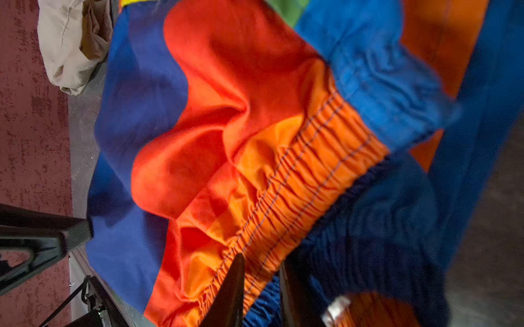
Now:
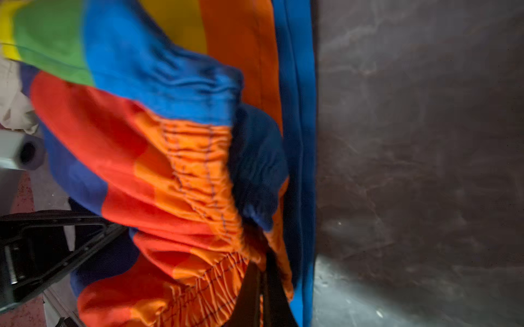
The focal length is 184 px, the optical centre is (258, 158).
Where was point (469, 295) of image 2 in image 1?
out of view
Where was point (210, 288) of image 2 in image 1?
hidden
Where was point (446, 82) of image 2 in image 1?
out of view
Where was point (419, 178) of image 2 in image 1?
out of view
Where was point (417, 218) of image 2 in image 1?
out of view
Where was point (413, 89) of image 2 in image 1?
out of view
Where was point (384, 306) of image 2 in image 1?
out of view
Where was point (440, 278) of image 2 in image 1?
out of view
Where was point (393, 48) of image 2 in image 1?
out of view
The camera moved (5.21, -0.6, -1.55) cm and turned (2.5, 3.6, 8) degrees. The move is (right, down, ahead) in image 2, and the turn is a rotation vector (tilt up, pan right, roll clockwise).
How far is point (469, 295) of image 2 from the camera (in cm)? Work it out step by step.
Same point in image 1: out of view, so can't triangulate
Estimated depth ≈ 7.3 cm
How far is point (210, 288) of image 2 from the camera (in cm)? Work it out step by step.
Same point in image 1: hidden, so can't triangulate
Estimated depth ≈ 11.1 cm
